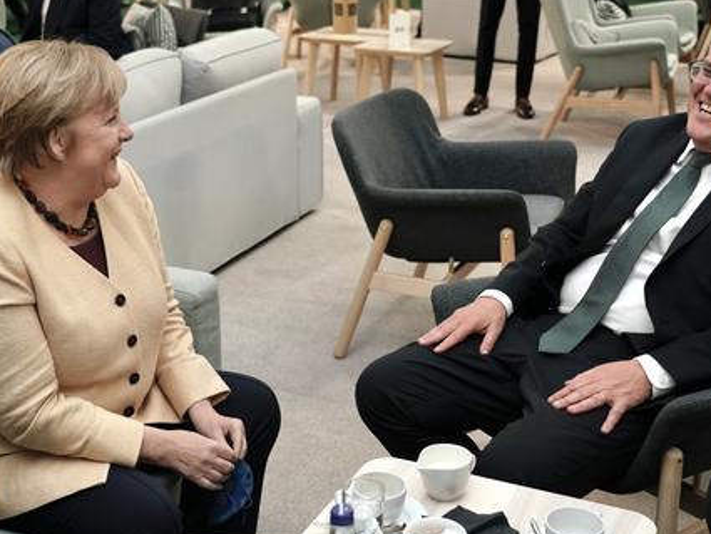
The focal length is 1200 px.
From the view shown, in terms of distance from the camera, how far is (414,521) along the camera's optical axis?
2001 mm

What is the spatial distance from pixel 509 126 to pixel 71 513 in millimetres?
5037

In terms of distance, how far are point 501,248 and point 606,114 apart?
3.84 metres

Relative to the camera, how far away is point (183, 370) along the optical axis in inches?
99.7

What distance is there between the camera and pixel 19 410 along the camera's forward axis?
220cm

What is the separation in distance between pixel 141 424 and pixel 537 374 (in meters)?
0.90

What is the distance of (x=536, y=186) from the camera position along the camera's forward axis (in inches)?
158

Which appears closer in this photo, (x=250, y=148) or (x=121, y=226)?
(x=121, y=226)

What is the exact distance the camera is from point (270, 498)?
314cm

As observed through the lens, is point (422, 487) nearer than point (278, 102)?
Yes

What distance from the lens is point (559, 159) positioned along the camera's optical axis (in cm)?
397

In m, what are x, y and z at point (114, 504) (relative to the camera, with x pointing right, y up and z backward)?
(-0.44, -0.44, -2.21)

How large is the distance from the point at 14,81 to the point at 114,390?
627mm

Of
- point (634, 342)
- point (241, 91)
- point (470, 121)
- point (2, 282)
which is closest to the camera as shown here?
point (2, 282)

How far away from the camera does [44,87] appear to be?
2255mm

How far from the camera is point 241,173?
4697 millimetres

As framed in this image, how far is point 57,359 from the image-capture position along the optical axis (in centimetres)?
226

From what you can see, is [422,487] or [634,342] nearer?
[422,487]

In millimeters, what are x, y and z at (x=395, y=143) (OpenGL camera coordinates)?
(128, 394, -3834)

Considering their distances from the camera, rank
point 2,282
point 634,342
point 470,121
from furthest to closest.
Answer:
point 470,121 > point 634,342 > point 2,282

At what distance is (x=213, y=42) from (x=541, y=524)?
119 inches

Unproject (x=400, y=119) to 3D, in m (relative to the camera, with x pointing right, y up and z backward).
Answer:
(0.15, 0.47, -3.88)

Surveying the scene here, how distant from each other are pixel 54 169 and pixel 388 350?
1.92 meters
